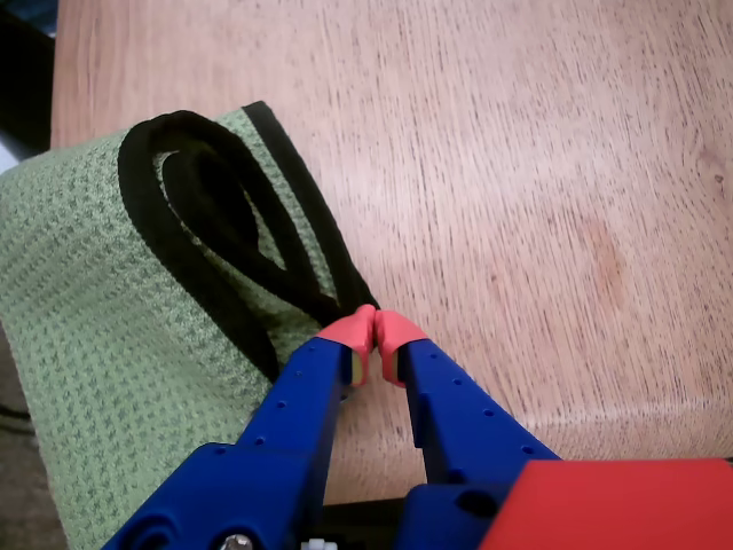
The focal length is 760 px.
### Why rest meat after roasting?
Resting lets the juices settle back through the meat, so it stays moist when cut.

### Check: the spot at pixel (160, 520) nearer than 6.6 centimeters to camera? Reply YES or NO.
NO

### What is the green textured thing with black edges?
It looks like a cloth or towel.

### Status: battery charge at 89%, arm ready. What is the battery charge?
The battery charge is 89%.

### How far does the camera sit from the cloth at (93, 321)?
Around 20.0 centimeters

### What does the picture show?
A blue and red gripper is holding the edge of a folded green cloth with black trim on a wooden surface.

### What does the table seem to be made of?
The table seems to be made of wood.

